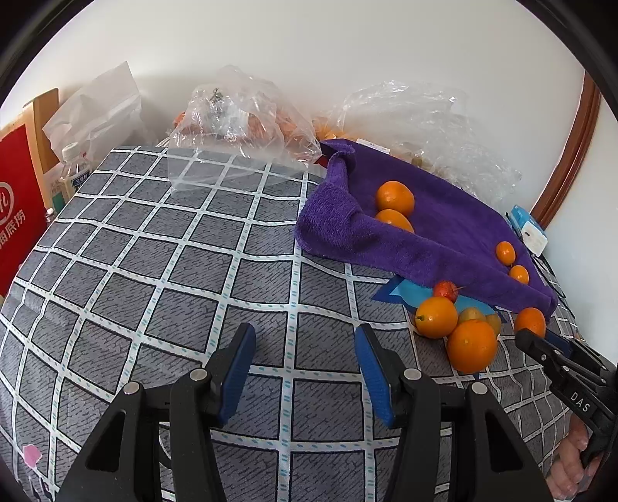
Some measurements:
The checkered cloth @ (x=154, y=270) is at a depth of 134mm.
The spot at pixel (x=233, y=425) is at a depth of 90mm.
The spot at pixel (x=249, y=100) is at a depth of 252mm.
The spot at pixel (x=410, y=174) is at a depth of 311mm.
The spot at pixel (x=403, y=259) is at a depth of 178mm.
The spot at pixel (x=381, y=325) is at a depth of 152mm.
